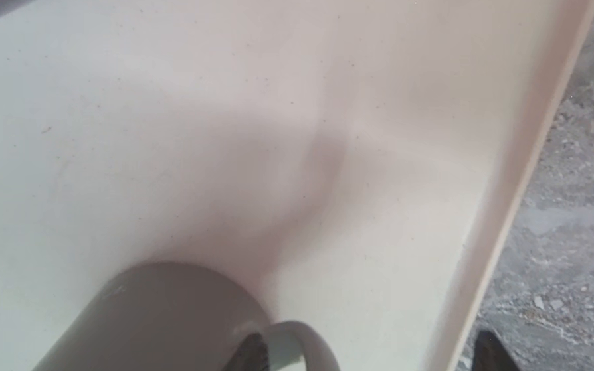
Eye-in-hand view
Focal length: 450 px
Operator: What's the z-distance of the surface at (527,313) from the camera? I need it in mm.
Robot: 179 mm.
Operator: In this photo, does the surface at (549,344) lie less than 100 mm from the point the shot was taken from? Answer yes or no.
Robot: No.
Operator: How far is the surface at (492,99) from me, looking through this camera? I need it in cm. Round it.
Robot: 14 cm.
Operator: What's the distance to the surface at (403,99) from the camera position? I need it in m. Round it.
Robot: 0.15 m.
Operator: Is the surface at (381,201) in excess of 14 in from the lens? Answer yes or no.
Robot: No.
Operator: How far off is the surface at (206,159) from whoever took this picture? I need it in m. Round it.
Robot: 0.17 m.
